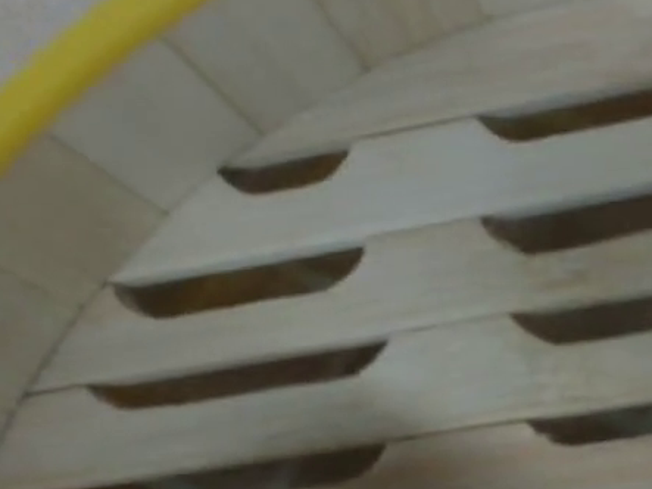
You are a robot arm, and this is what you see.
**Question:** Give me the range from the camera to the spot at (349, 271). In m, please.
**Answer:** Approximately 0.187 metres.

**Question:** Give me the range from the camera to the spot at (150, 447). In m, please.
**Answer:** Approximately 0.185 metres.

**Question:** Give me the range from the camera to the spot at (562, 360). In m, please.
**Answer:** Approximately 0.173 metres.

**Question:** Give me the range from the camera to the spot at (392, 62). In m, please.
**Answer:** Approximately 0.184 metres.

**Question:** Give me the range from the camera to the spot at (507, 137). In m, please.
**Answer:** Approximately 0.183 metres.

**Question:** Give me the range from the camera to the spot at (108, 53). In m, please.
**Answer:** Approximately 0.160 metres.

